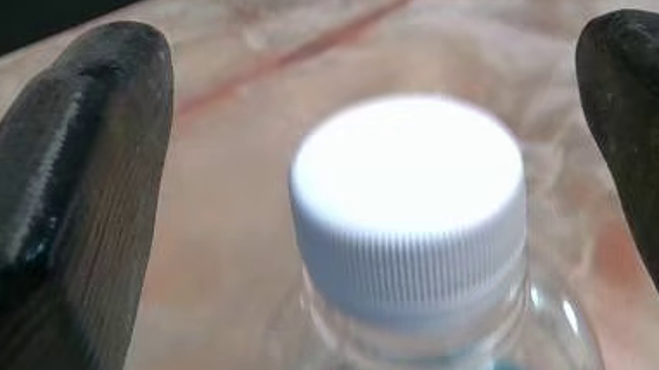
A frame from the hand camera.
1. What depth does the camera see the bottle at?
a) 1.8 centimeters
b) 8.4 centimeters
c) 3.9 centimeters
b
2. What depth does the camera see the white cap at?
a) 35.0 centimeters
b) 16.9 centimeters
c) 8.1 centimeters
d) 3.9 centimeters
c
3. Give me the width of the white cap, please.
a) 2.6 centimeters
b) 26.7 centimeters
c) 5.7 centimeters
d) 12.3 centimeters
a
